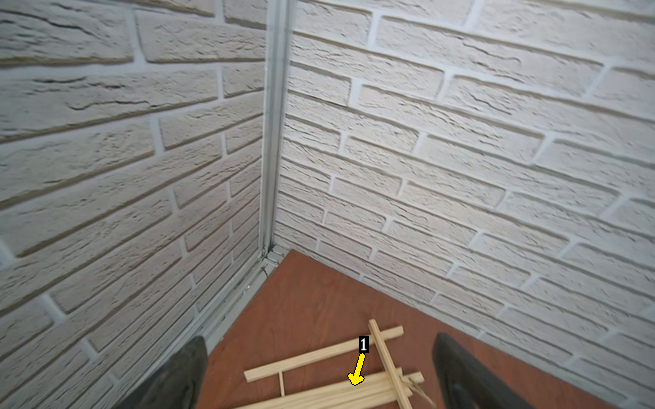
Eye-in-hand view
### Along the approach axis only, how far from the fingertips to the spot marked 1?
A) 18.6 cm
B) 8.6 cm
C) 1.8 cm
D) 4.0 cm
A) 18.6 cm

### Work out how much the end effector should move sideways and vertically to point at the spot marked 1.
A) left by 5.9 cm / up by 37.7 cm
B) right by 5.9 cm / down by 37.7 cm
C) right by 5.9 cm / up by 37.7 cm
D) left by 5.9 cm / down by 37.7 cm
B) right by 5.9 cm / down by 37.7 cm

